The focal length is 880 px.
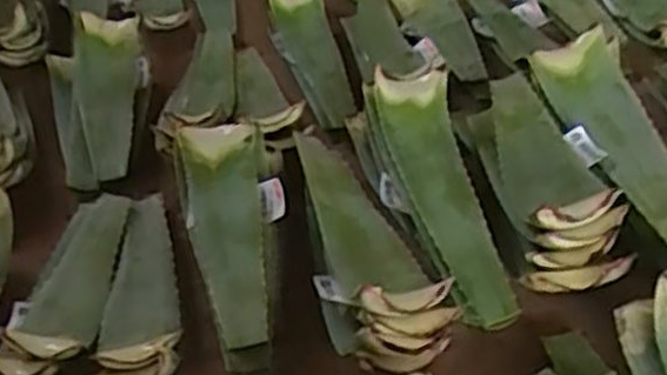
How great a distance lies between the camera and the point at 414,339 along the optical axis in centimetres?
97.3

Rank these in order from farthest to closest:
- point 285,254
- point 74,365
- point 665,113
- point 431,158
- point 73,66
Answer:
point 73,66 → point 665,113 → point 431,158 → point 285,254 → point 74,365

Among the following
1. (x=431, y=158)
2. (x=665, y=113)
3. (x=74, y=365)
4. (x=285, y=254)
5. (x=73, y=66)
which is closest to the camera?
(x=74, y=365)

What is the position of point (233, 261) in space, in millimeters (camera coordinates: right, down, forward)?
(-128, 95, 1122)

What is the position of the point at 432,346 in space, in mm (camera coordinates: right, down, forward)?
(110, 177, 980)

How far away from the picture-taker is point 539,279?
1.073 meters

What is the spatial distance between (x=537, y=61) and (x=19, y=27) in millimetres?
1012

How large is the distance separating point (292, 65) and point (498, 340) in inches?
30.56

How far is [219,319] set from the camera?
105.3 cm

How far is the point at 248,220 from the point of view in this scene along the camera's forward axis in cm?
118.3

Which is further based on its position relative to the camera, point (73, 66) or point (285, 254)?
point (73, 66)

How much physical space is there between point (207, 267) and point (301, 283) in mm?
123

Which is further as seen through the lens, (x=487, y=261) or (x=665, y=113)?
(x=665, y=113)

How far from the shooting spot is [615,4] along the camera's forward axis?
1.690m

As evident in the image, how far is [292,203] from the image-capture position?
1253 millimetres

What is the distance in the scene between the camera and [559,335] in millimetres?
1068

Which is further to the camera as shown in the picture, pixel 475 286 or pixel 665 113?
pixel 665 113

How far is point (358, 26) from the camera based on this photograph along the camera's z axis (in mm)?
1756

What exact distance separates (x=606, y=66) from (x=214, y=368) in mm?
690

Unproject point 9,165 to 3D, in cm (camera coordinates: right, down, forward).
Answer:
(-52.0, -3.6, 139.6)

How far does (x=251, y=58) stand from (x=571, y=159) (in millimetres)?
743

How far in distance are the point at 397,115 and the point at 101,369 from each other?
57.2cm

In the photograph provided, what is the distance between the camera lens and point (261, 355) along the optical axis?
40.09 inches
